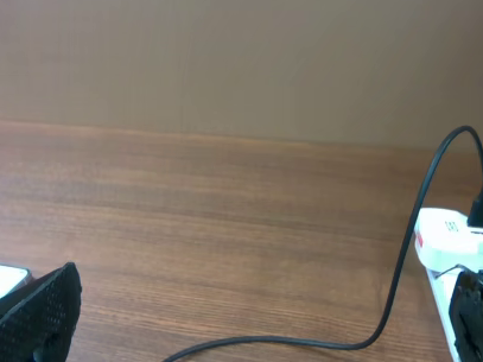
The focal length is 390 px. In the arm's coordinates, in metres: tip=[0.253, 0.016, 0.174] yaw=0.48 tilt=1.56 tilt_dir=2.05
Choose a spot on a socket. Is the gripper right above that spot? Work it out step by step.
Socket: pixel (461, 240)
Where the gripper would land: below the image
Error right in the image ≈ 0.169 m
Error up in the image ≈ 0.194 m
Image right, in the arm's axes = (cos(yaw), sin(yaw)) = (cos(0.48), sin(0.48)) = (0.887, 0.462)
Image up, in the arm's axes = (-sin(yaw), cos(yaw)) = (-0.462, 0.887)
Move = error right × image right + error up × image up = 0.169 × (0.887, 0.462) + 0.194 × (-0.462, 0.887) = (0.060, 0.250) m
Goal = tip + move = (0.253, 0.016) + (0.060, 0.250) = (0.313, 0.266) m
Length of the move = √(0.060² + 0.250²) = 0.257 m
Lined up (within 0.02 m)? 0.257 ≥ 0.02, so no
